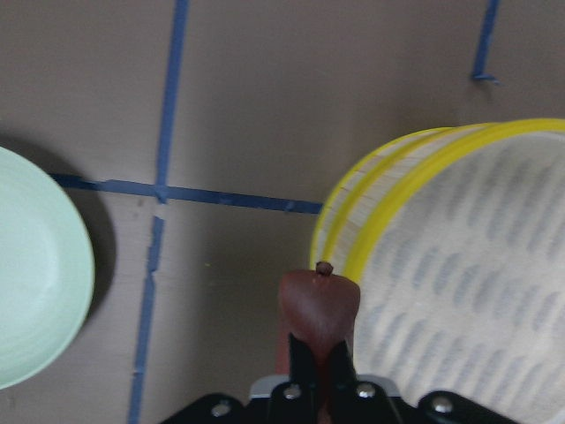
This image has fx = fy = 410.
Operator: Figure out the distance from the fingertips to the plate seen at column 46, row 249. Roughly is fine. Spell it out.
Robot: ten inches
